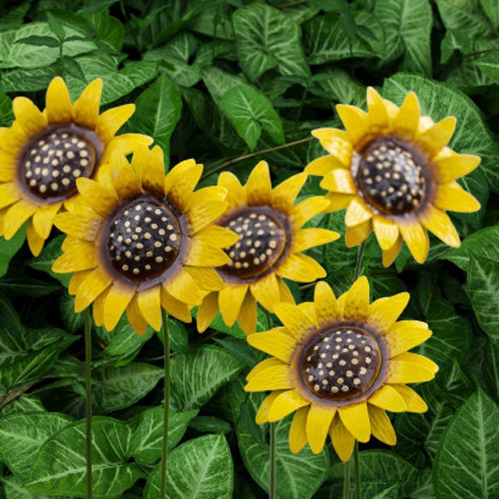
Does the speckled seed disc located at 341,363 surpass 14 cm in width? Answer yes or no.
Answer:
no
Check whether the yellow sunflower flower located at 340,368 measures more than 30 cm from side to side. Answer yes or no.
Answer:
no
Is the breadth of the metal sunflower sculpture located at 142,241 smaller than 7.8 cm? Answer yes or no.
Answer:
no
Checking: how far is the thin metal stem located at 165,406 from my camera right now? [cm] Leave out the unit.
Answer:
141
If I'm looking through this camera, how far away is the speckled seed disc located at 341,363? [cm] Leave out the unit.
Answer:
136
